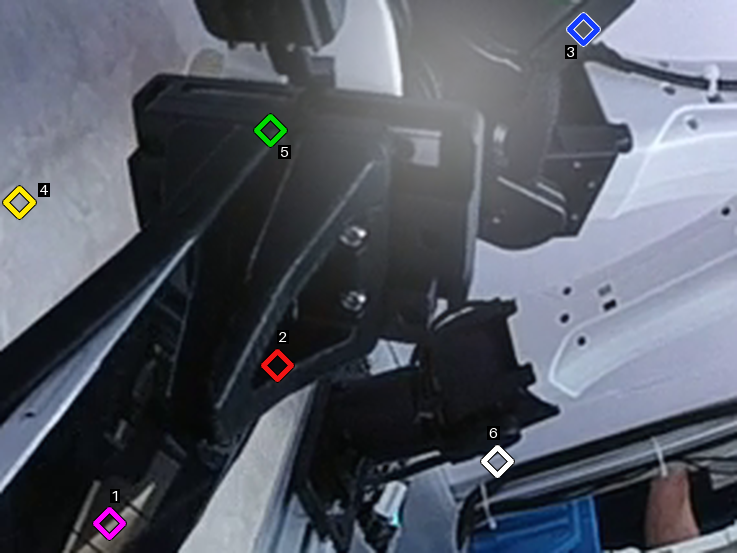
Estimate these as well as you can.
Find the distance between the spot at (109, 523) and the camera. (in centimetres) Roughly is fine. 16 cm.
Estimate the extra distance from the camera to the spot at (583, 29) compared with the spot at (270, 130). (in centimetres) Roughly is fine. 7 cm.
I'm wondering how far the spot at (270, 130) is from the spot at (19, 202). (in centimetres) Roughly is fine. 18 cm.
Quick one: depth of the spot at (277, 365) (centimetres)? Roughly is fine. 22 cm.
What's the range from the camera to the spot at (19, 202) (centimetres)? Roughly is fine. 36 cm.
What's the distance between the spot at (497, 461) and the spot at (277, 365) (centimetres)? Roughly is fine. 72 cm.
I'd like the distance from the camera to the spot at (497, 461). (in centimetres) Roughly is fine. 90 cm.
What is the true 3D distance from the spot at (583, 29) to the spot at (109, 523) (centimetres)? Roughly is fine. 22 cm.
